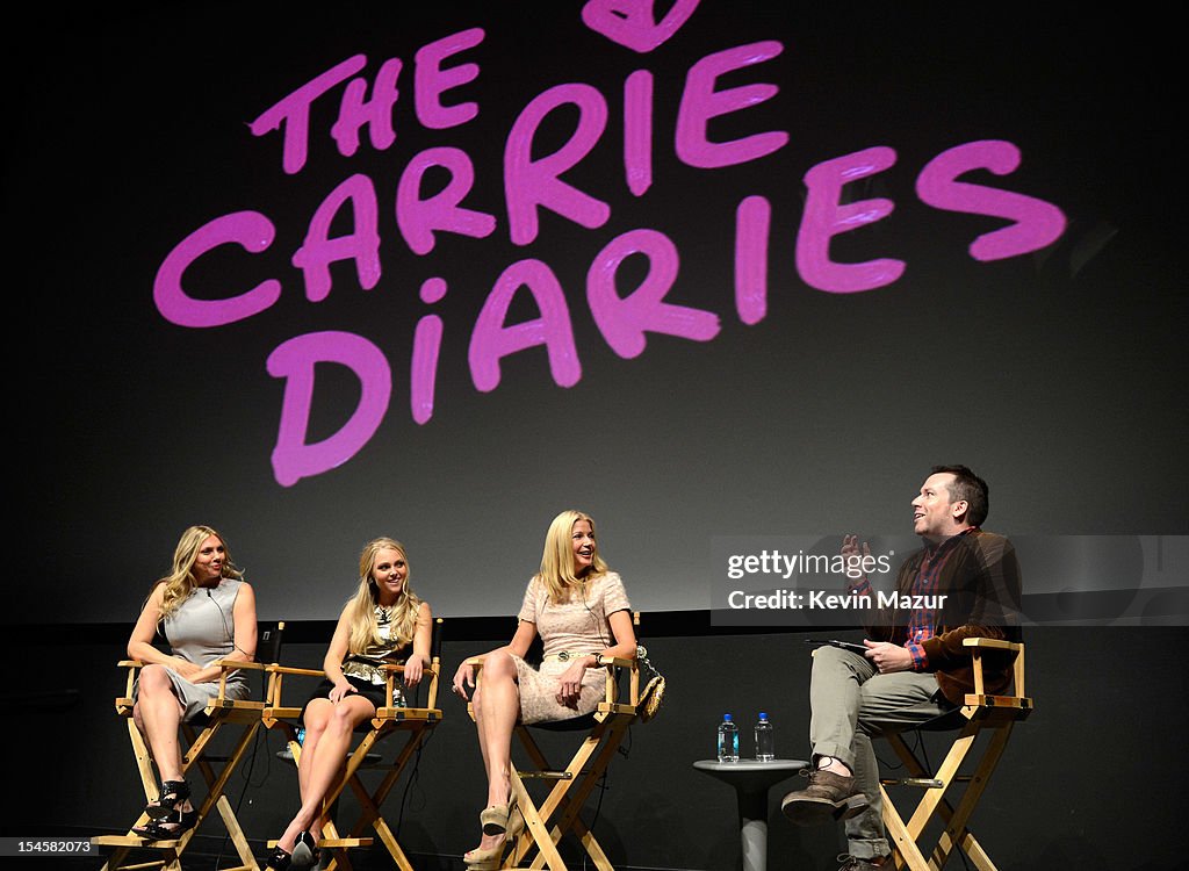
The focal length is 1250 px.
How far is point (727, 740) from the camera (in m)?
4.25
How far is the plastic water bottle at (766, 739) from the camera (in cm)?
418.0
